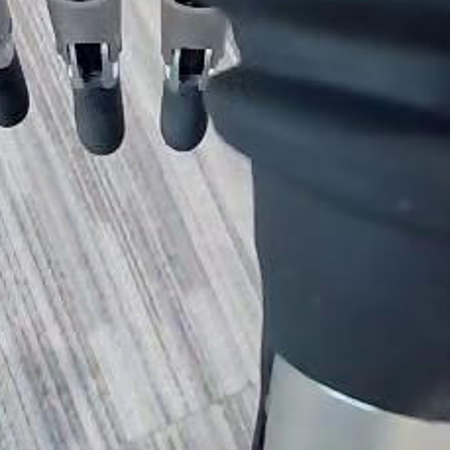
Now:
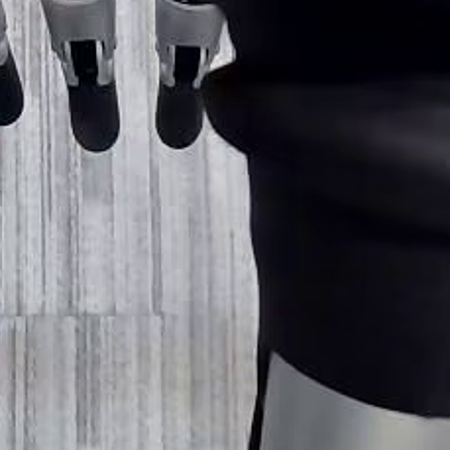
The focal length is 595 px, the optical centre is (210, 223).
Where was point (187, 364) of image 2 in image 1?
hidden
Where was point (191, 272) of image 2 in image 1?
hidden
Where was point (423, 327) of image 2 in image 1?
on the gripper
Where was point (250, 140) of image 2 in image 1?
on the gripper
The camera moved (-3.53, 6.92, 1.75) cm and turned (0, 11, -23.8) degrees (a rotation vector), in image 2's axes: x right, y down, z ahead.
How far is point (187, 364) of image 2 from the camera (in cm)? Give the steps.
Match in image 1: hidden, so can't triangulate
Depth: about 60.0 cm
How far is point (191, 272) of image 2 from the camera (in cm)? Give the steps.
Match in image 1: hidden, so can't triangulate
Depth: about 61.2 cm
